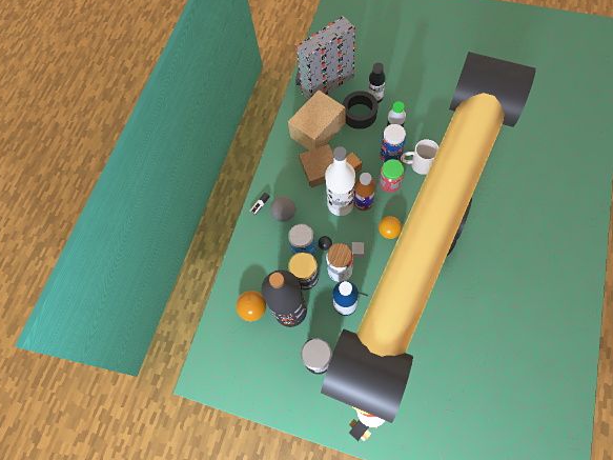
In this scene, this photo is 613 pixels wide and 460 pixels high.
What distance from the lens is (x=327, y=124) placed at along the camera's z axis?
1.459m

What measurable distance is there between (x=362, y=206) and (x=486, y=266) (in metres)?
0.366

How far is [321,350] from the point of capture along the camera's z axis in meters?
1.218

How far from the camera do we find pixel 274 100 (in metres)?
2.359

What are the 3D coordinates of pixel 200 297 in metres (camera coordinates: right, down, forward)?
(-0.428, 0.269, 2.047)

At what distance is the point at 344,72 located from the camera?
1.560 m

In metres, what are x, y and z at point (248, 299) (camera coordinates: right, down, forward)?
(-0.149, 0.177, 1.311)

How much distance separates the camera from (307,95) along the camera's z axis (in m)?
1.572

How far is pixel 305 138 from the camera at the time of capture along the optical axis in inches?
58.27

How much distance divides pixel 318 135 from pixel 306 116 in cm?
7.4

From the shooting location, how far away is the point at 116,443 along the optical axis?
6.151 ft

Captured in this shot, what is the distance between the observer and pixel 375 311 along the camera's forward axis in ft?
2.643

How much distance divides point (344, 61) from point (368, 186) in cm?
43.6

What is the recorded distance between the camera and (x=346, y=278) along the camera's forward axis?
53.58 inches

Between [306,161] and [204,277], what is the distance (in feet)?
2.732

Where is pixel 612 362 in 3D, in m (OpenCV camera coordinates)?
(1.087, 0.469, 1.863)

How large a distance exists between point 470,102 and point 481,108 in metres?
0.022

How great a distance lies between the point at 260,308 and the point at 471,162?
0.689m
